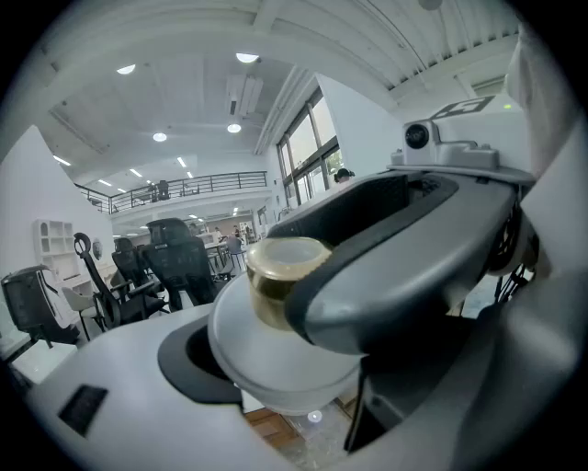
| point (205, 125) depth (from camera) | 3.94m |
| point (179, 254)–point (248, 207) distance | 5.41m |
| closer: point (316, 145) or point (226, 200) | Point (316, 145) |
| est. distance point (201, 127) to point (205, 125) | 0.17m |
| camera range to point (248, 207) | 5.88m |
